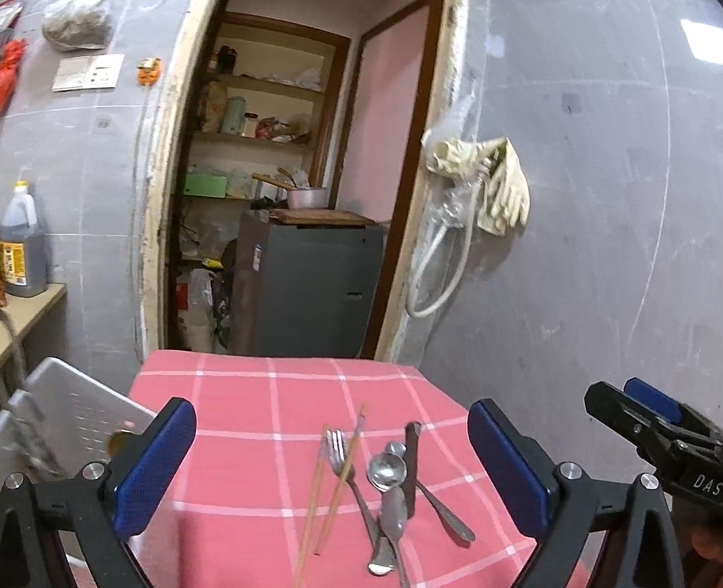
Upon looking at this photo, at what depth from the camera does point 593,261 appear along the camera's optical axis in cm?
58.2

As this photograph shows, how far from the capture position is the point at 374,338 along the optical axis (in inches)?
43.60

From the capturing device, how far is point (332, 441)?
362mm

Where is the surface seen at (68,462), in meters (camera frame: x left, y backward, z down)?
(0.184, -0.125, 0.107)

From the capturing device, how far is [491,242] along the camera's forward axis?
2.806 feet

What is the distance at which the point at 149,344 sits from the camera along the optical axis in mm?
704

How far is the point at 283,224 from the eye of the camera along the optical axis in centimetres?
115.3

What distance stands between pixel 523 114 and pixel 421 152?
335 mm

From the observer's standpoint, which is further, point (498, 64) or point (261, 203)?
point (261, 203)

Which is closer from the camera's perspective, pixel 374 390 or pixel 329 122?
pixel 374 390

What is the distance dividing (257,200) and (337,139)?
61.5cm

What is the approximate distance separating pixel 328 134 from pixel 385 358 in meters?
1.47

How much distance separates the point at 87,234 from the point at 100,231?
3.5 centimetres

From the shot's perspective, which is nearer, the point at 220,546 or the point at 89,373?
the point at 220,546

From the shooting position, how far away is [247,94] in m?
1.71

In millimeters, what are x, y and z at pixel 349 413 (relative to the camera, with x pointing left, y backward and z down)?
(14, -416, 158)

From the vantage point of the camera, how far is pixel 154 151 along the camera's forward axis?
1.875 ft
